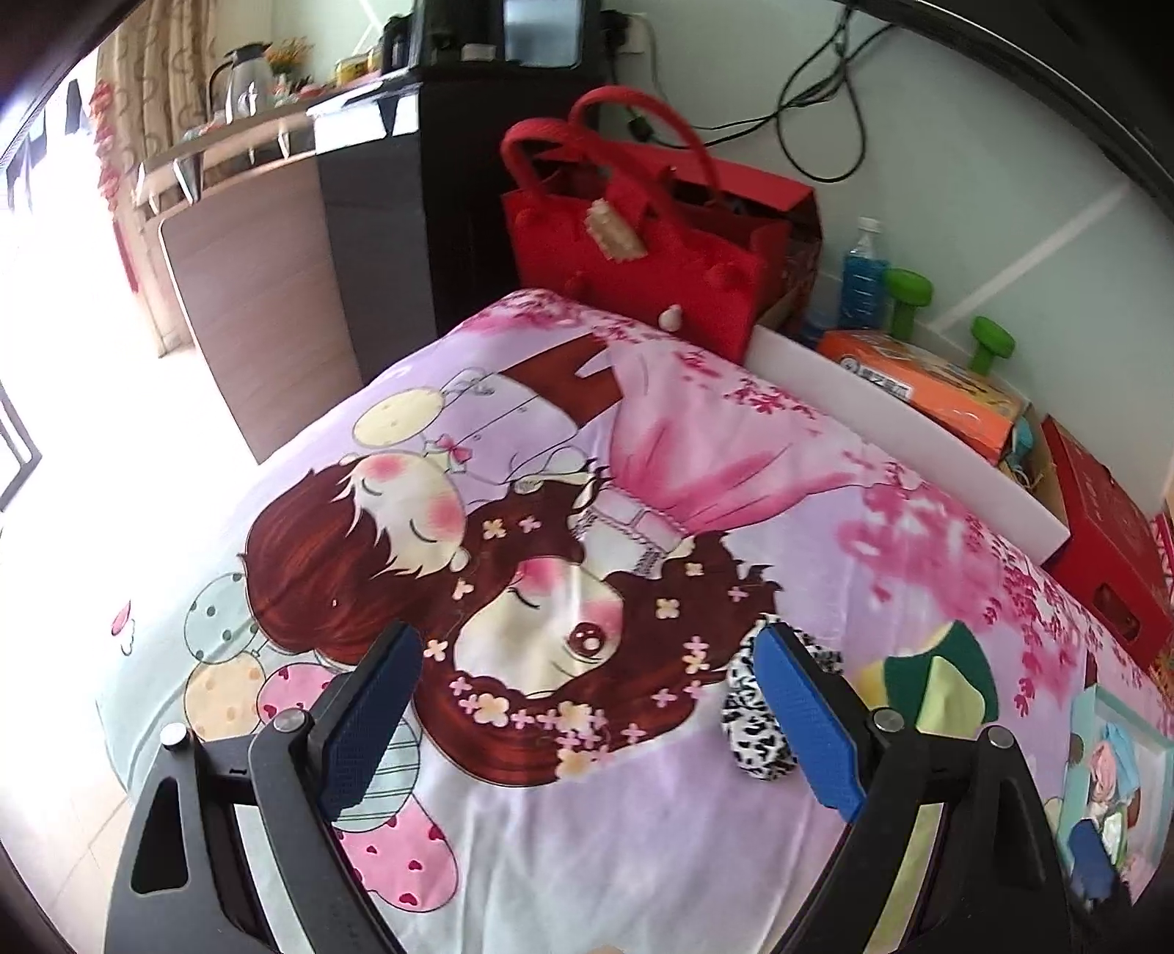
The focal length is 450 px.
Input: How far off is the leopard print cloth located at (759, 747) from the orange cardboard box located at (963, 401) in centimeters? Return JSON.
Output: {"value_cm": 37.9}
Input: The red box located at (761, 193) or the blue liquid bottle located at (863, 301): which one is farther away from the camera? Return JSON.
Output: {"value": "blue liquid bottle"}
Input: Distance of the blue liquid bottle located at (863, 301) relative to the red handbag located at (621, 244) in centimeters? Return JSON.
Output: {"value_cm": 37.6}
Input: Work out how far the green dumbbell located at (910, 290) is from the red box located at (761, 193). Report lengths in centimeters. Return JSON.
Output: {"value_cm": 27.4}
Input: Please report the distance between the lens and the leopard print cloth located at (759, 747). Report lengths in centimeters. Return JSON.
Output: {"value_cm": 17.1}
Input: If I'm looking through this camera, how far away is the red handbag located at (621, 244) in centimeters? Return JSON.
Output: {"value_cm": 38.4}
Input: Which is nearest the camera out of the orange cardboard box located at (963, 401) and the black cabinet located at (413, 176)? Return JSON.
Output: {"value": "orange cardboard box"}
